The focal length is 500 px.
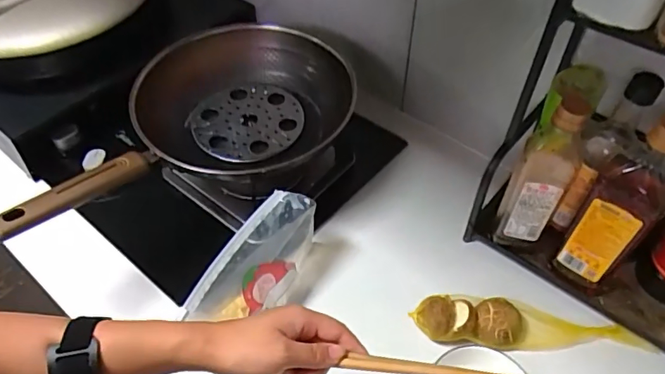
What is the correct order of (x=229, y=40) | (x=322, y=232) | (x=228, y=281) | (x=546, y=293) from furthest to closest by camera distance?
(x=229, y=40) → (x=322, y=232) → (x=546, y=293) → (x=228, y=281)

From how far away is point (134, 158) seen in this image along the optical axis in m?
0.602

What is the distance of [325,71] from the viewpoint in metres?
0.777

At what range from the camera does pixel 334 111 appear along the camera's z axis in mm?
741

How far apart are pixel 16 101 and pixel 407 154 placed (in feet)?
2.081

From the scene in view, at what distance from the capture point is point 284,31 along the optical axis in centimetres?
80.6

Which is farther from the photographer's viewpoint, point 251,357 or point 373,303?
point 373,303

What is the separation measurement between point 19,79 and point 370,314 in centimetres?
64.1

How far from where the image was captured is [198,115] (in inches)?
29.74

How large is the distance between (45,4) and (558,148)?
2.565ft

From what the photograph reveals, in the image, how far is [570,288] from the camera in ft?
2.124

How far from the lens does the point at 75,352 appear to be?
1.208ft

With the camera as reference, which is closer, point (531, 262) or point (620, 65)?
point (620, 65)

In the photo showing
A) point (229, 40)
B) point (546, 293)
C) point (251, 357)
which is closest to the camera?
point (251, 357)

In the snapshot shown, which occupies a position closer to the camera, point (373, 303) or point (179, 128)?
point (373, 303)

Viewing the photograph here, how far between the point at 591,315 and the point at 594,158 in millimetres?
199

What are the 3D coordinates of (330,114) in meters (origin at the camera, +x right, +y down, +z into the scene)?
(-0.003, -0.106, 0.740)

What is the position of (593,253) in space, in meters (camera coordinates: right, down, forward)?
(0.309, 0.079, 0.591)

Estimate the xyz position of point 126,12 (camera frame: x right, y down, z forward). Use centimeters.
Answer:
(-34.8, -29.5, 85.9)

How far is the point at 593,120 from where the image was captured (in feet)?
1.997

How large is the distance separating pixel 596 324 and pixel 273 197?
0.434 m

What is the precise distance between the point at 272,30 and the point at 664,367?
2.335 feet

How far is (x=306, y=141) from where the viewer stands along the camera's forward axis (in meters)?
0.727
